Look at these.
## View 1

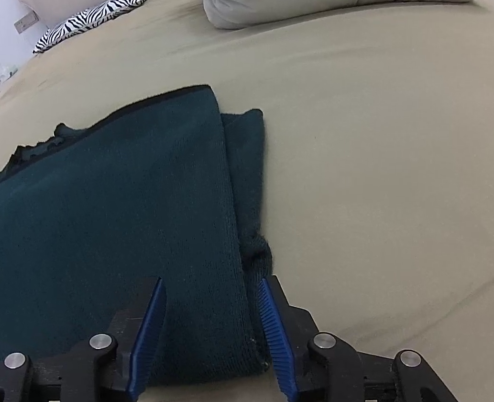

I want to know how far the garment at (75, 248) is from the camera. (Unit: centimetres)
It's about 19.2 cm away.
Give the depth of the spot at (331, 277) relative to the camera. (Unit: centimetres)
I'd say 16.7 cm.
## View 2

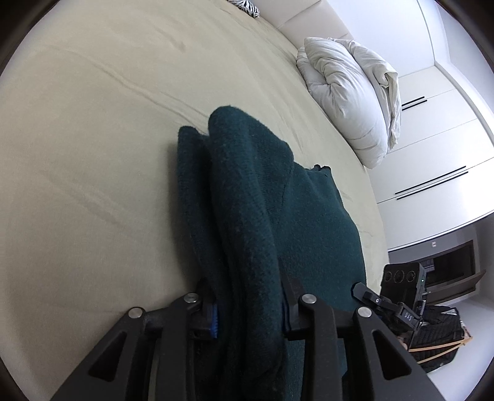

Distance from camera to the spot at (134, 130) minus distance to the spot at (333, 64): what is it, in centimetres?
Just about -42.6 cm.
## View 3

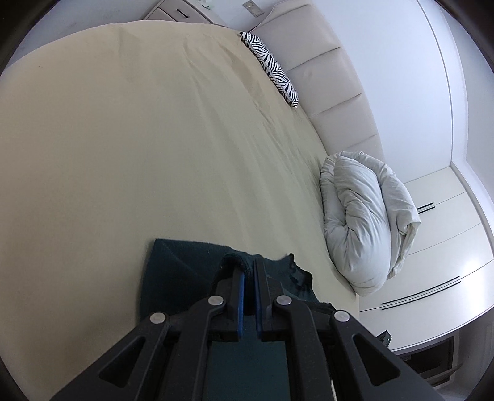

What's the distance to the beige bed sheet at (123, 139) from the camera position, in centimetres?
Approximately 14.0 cm.
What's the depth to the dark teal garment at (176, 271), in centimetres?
Depth: 14.9 cm.
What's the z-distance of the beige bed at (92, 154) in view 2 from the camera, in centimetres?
I'd say 7.2 cm.
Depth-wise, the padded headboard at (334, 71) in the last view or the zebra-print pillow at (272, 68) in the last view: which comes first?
The closer one is the zebra-print pillow.
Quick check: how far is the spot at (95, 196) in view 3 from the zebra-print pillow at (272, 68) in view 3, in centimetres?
Best guess: 115.4 cm.
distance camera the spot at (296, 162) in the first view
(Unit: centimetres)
Roughly 23.0 cm from the viewpoint.
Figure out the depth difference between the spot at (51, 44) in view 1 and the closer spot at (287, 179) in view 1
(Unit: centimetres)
Looks like 81.8 cm.
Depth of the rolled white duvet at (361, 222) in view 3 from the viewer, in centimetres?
I'd say 57.9 cm.
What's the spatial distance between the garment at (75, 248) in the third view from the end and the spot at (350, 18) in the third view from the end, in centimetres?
Around 50.2 cm.
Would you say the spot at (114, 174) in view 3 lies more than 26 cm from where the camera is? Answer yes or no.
no
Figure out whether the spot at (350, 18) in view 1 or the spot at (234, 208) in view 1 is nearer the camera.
The spot at (234, 208) in view 1 sits closer.
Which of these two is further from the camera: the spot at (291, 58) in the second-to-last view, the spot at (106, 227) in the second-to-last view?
The spot at (291, 58) in the second-to-last view, I'd say.
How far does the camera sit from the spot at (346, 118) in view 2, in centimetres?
Maybe 57.6 cm.
